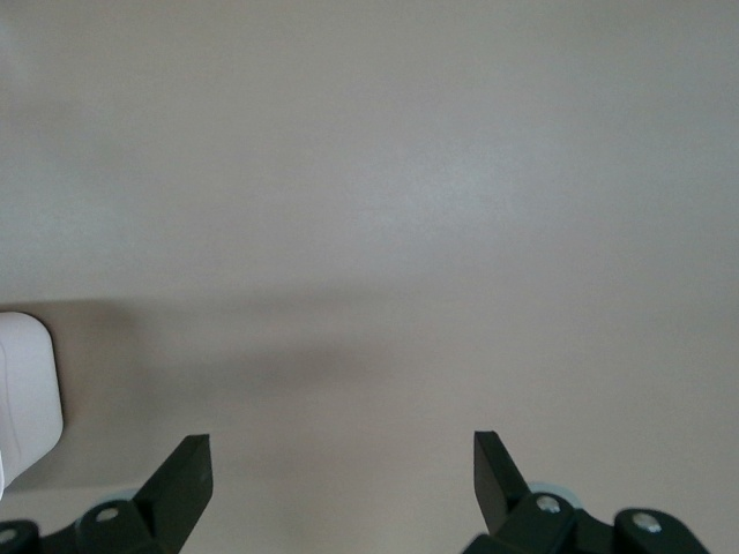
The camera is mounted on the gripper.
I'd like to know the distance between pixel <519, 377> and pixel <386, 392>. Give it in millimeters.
176 millimetres
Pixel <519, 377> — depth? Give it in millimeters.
588 millimetres
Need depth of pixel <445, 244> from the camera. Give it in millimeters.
572 millimetres
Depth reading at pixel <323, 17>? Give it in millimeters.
546 millimetres
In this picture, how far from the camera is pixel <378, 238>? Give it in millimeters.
573 millimetres
